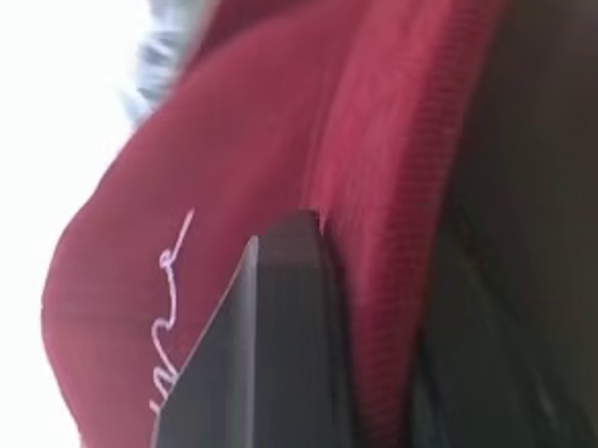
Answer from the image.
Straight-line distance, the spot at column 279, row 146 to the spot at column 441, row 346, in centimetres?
Best guess: 9.0 centimetres.
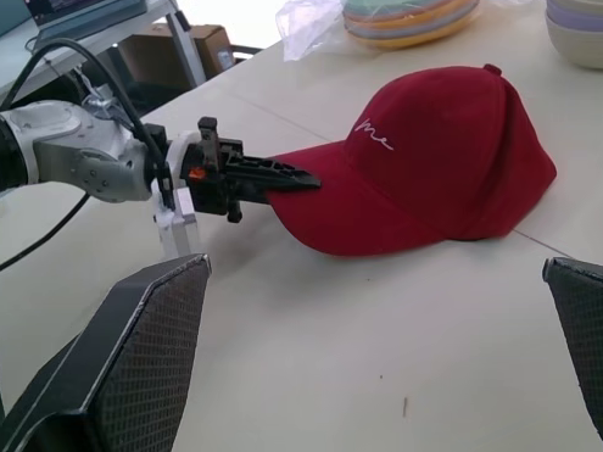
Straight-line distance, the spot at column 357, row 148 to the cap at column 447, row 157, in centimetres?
Best guess: 7.3 centimetres.
